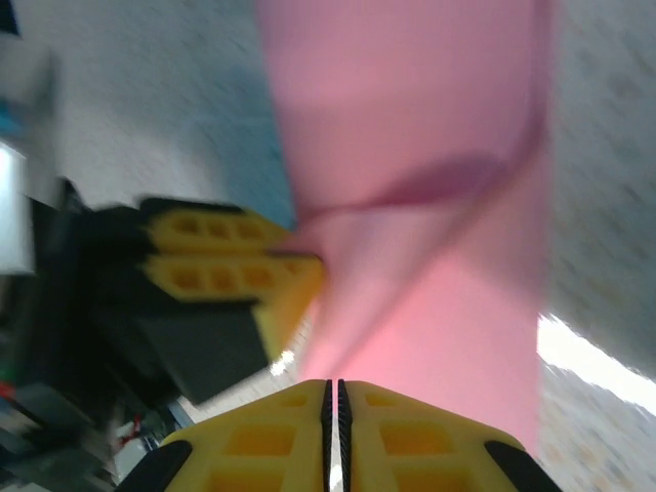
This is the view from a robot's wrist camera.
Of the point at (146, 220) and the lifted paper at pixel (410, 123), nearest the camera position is the lifted paper at pixel (410, 123).
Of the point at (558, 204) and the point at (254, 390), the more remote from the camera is the point at (254, 390).
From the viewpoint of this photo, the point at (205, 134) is 210 millimeters away.
